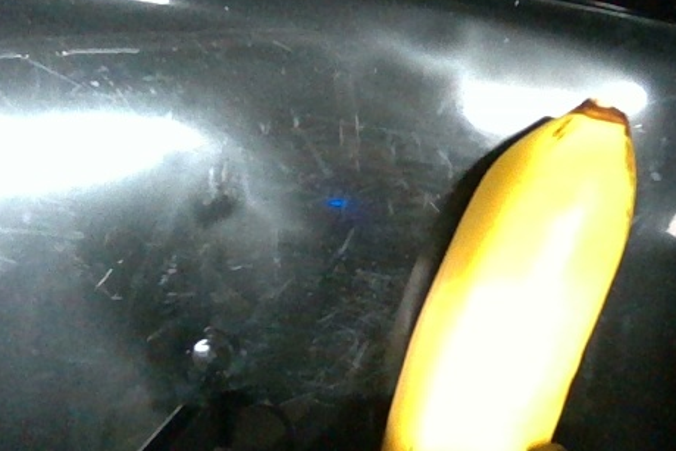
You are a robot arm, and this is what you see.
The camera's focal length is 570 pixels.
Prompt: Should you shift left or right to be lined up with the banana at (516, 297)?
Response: right

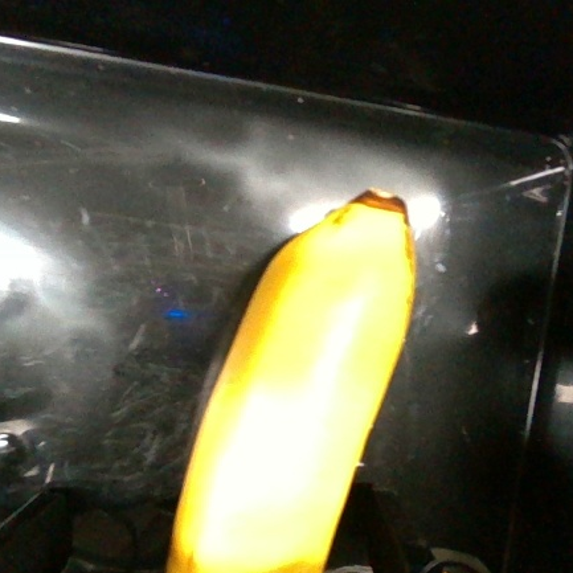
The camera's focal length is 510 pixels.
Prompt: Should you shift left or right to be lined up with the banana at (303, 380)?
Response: right

